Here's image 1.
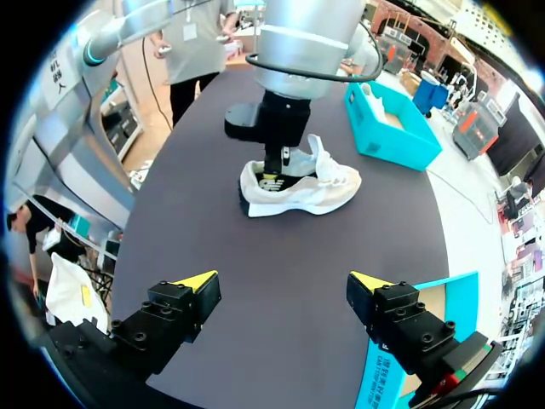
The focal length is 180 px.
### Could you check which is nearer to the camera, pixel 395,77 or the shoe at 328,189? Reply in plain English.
The shoe at 328,189, I think.

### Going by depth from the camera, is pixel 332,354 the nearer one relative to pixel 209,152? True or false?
true

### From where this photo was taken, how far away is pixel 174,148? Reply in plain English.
The camera is 47.0cm from pixel 174,148.

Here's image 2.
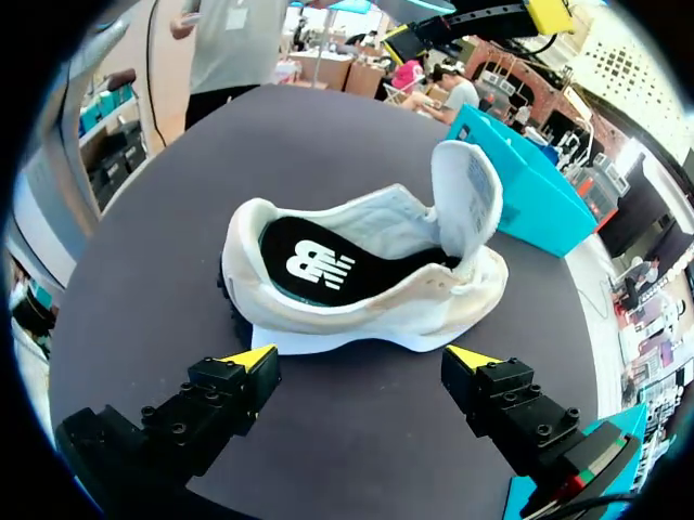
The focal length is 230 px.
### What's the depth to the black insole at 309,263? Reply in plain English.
Around 14.9cm.

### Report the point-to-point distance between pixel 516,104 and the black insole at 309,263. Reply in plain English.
roughly 750.1cm

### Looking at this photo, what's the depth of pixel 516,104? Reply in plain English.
Roughly 410.6cm from the viewpoint.

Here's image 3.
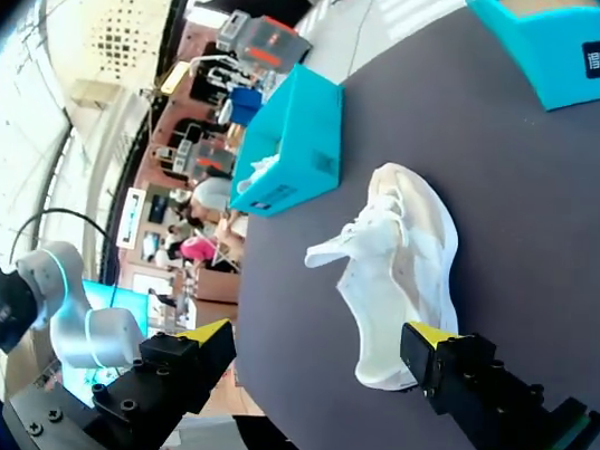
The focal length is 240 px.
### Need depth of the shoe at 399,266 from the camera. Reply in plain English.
About 19.7cm from the camera.

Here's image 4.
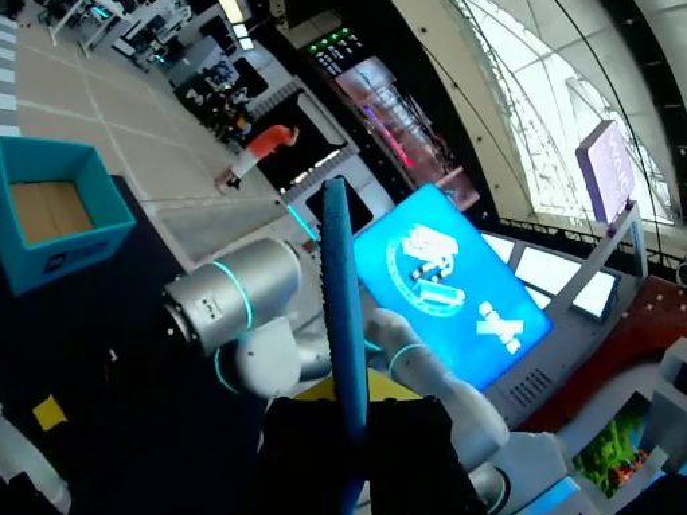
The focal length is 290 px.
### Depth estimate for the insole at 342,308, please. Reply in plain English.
Approximately 7.2cm.

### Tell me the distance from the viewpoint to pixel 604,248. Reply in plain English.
Pixel 604,248 sits about 149.4cm away.

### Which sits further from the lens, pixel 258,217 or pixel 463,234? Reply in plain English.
Pixel 258,217, I'd say.

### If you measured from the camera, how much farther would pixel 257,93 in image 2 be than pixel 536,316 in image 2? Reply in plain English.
Pixel 257,93 in image 2 is 23.5cm farther back.

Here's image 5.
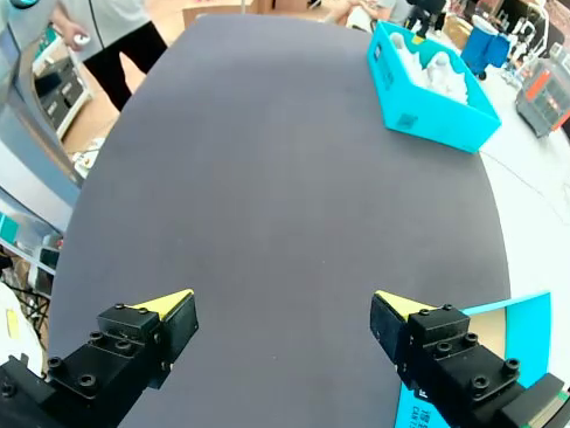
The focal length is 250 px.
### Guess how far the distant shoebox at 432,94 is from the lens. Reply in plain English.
Depth: 39.5cm.

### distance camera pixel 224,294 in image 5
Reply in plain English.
Depth: 34.6cm.

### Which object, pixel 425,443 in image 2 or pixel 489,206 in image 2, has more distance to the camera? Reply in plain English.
Pixel 425,443 in image 2, it's more distant.

